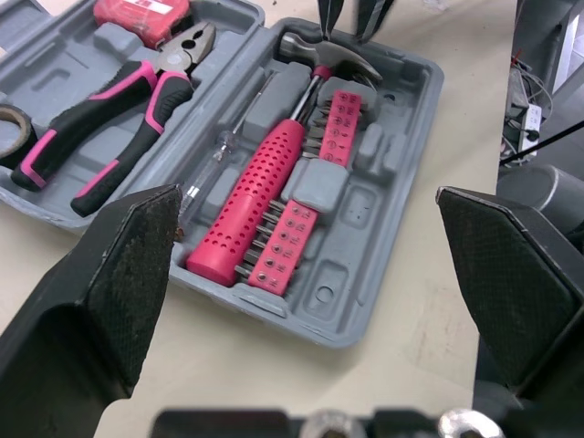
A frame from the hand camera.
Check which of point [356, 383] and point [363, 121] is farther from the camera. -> point [363, 121]
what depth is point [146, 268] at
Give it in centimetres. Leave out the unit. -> 7.3
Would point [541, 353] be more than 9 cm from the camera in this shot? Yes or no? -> no
